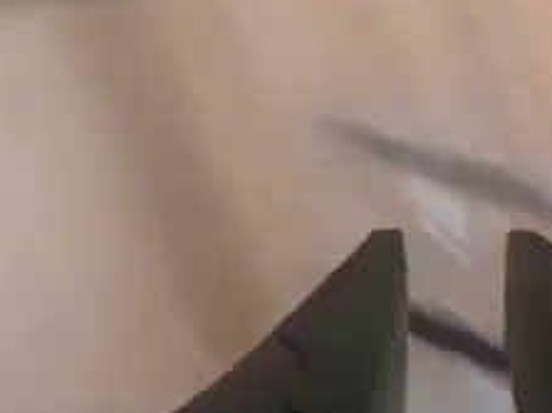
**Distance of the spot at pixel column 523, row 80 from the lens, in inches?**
Roughly 13.2 in.

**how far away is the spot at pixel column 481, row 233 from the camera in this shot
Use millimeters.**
326 mm or so.

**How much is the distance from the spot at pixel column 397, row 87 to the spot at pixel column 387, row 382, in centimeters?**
It comes to 26.8 cm.

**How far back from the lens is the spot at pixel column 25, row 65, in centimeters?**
It's 30.9 cm away.

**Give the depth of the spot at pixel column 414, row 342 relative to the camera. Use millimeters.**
Roughly 317 mm from the viewpoint.

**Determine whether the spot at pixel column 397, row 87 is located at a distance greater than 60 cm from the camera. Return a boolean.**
False

